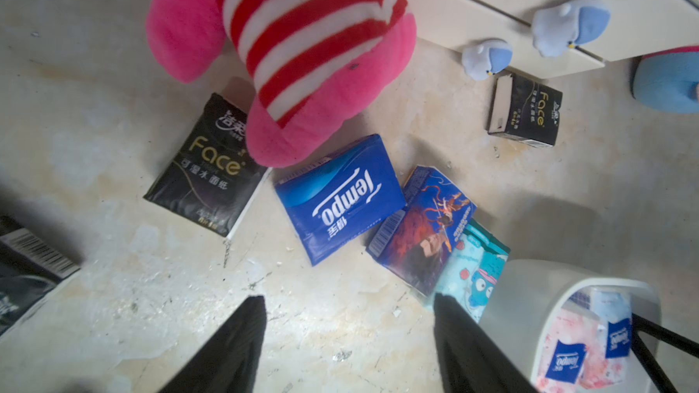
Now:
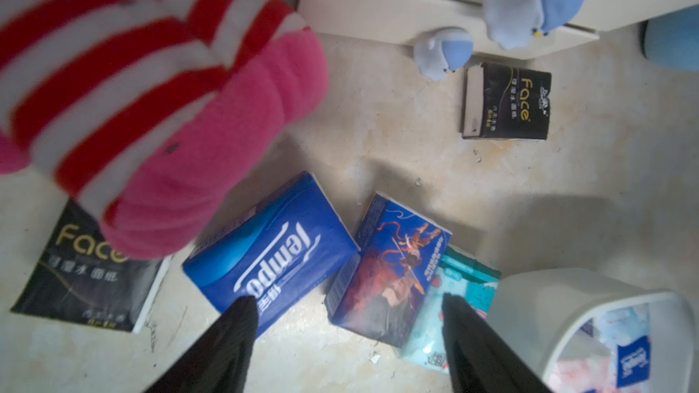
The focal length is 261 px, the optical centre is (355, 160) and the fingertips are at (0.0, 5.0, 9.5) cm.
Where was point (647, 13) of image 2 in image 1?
[643, 50]
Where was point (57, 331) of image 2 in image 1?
[155, 233]
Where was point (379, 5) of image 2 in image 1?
[453, 11]
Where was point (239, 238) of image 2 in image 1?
[322, 173]
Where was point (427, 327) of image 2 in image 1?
[449, 282]
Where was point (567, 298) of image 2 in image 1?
[564, 274]
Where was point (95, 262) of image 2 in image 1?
[214, 170]
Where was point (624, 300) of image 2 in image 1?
[610, 279]
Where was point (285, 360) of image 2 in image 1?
[326, 298]
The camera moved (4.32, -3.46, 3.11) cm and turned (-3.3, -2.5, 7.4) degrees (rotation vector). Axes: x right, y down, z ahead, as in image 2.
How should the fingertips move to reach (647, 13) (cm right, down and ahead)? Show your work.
Match in image 1: (643, 50)
Lens distortion: small
Corrected for the turn = (643, 50) rotated by (3.3, 2.5, -7.4) degrees = (660, -15)
Shift in y = -15 - 13 = -28 px
Pixels from centre = -15 - 160 = -175 px
Depth = (focal length · move down - pixels from centre · move ahead) / shift = (261 · (-3.46) - (-175) · 3.11) / (-28) = (-903.06 - (-544.25)) / (-28) = -358.81 / (-28) = 12.8 cm
Right of the camera ≈ 14.4 cm
Down from the camera ≈ -6.8 cm
From the fingertips = (right, down, depth) - fingertips = (14.4, -6.8, 12.8) - (0.0, 5.0, 9.5) = (14.4, -11.8, 3.3) cm
Would the fingertips close on that exact spot? no
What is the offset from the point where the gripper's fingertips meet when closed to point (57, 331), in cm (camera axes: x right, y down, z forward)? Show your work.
Match in image 1: (155, 233)
Lens distortion: small
Corrected for the turn = (155, 233) rotated by (3.3, 2.5, -7.4) degrees = (185, 238)
Shift in x = 185 - 57 = 128 px
Pixels from centre = 185 - 355 = -170 px
Depth = (focal length · move right - pixels from centre · move ahead) / shift = (261 · 4.32 - (-170) · 3.11) / 128 = (1127.52 - (-528.7)) / 128 = 1656.22 / 128 = 12.9 cm
Right of the camera ≈ -14.8 cm
Down from the camera ≈ 7.9 cm
From the fingertips = (right, down, depth) - fingertips = (-14.8, 7.9, 12.9) - (0.0, 5.0, 9.5) = (-14.8, 2.9, 3.4) cm
Would the fingertips close on that exact spot? no
